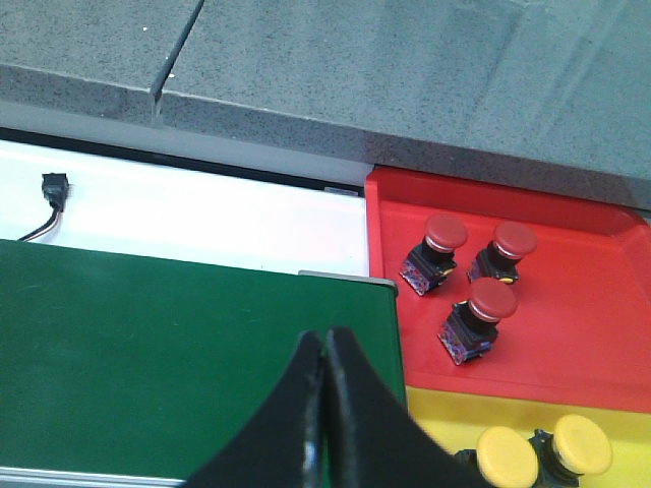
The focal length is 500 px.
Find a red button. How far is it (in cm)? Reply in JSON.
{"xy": [446, 231], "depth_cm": 43.0}
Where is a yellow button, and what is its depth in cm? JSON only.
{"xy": [507, 462], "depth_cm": 30.2}
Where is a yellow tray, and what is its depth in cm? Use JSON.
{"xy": [453, 417], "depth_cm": 39.2}
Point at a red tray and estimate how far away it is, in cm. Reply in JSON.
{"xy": [573, 346], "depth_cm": 46.6}
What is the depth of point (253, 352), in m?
0.331
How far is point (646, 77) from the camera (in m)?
0.692
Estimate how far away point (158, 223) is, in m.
0.476
